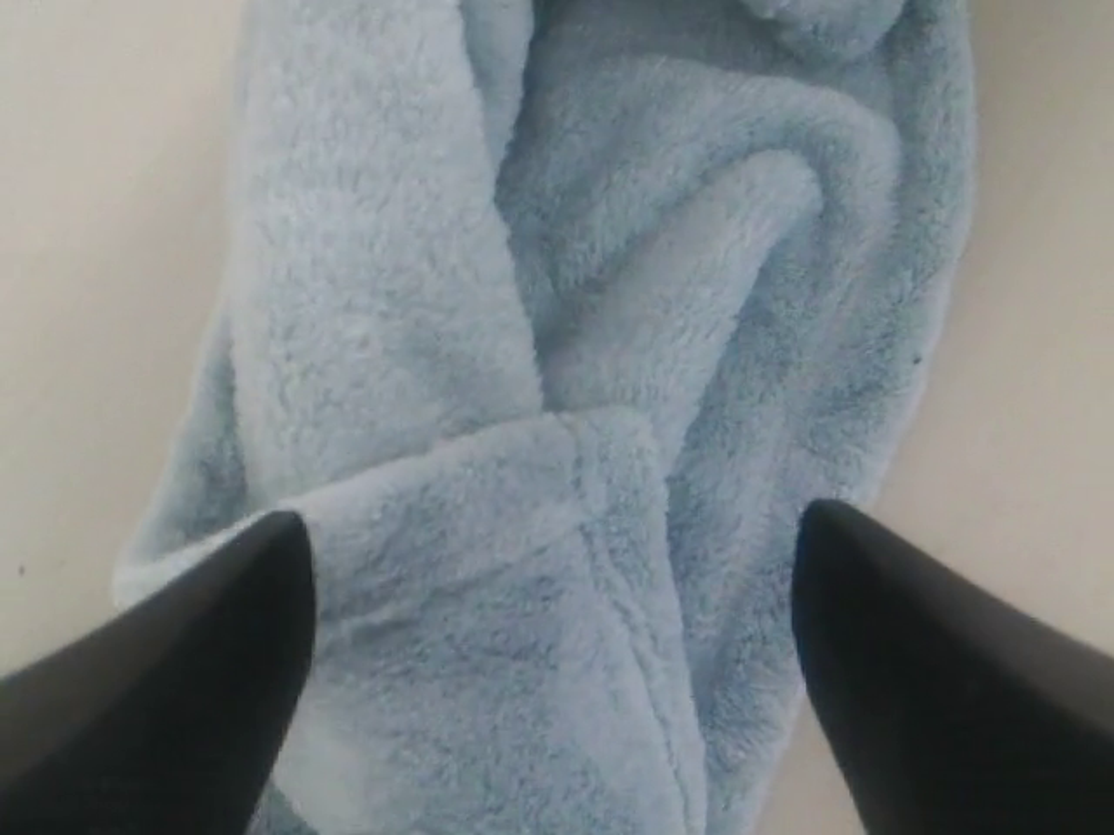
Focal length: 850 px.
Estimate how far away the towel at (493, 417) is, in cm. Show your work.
Real size ≈ 16.3 cm
Edges: (185, 417), (907, 417)
Apparent size = 907 - 185 = 722 px
Depth = focal length * real size / apparent size = 850 * 16.3 / 722 = 19.2 cm
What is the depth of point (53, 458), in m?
0.207
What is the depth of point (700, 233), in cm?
19.4
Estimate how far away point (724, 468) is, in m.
0.190
